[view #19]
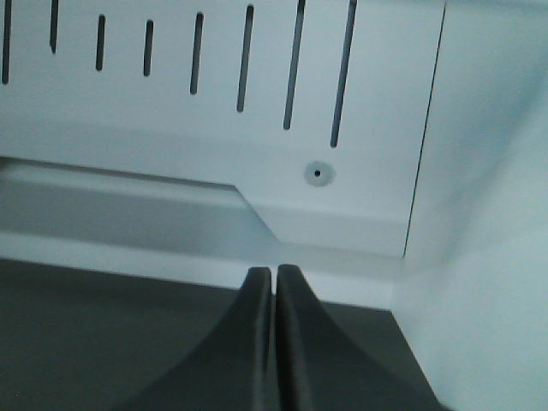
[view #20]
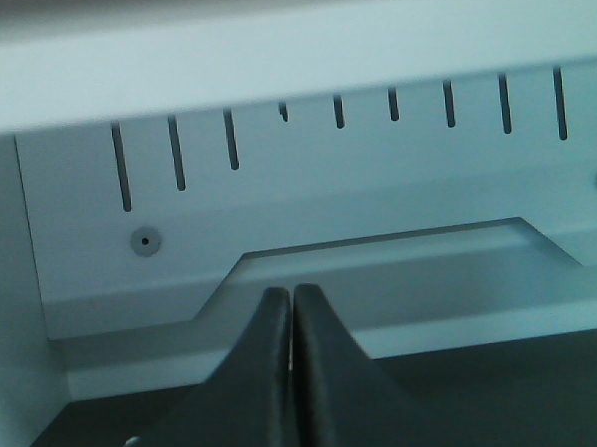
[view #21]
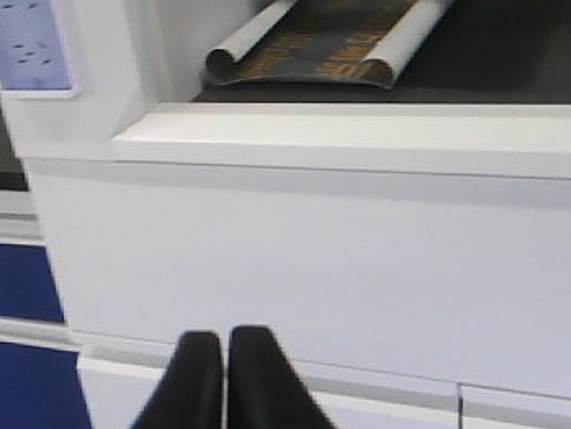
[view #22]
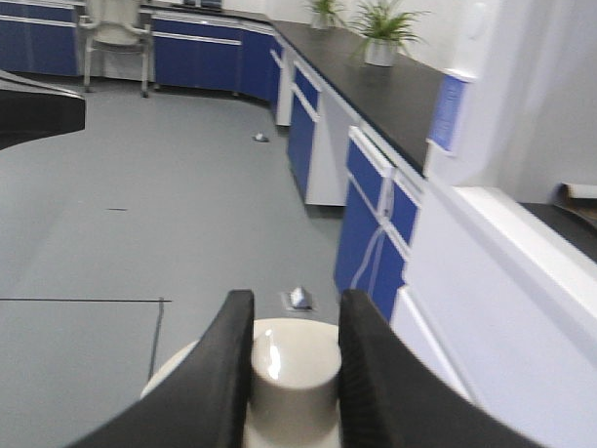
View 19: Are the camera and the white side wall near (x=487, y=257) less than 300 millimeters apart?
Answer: No
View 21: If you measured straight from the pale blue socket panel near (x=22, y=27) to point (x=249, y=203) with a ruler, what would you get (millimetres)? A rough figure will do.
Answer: 210 millimeters
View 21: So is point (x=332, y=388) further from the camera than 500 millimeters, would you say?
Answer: Yes
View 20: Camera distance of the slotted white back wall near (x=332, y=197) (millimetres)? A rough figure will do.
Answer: 883 millimeters
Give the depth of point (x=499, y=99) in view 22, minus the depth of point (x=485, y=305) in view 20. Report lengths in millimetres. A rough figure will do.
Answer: -351 millimeters
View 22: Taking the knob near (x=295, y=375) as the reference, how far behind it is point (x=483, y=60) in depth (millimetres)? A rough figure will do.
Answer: 484 millimeters
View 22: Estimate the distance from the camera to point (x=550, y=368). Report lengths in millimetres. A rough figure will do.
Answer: 488 millimeters
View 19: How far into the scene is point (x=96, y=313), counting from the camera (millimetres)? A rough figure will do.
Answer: 749 millimeters
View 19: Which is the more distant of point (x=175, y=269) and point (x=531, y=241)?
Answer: Point (x=175, y=269)
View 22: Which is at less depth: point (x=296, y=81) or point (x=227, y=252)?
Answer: Point (x=227, y=252)
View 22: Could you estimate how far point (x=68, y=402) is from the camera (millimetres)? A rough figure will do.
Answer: 1281 millimeters
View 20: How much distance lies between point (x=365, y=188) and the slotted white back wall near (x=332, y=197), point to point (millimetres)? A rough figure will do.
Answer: 62 millimeters
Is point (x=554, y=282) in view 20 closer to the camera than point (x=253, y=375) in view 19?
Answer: No
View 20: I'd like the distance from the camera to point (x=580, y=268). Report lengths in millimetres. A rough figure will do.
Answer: 942 millimeters
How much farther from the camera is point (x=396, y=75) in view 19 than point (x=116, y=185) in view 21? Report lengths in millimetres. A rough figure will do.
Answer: 180 millimeters
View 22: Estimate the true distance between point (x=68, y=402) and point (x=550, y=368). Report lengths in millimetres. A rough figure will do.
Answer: 1209 millimeters
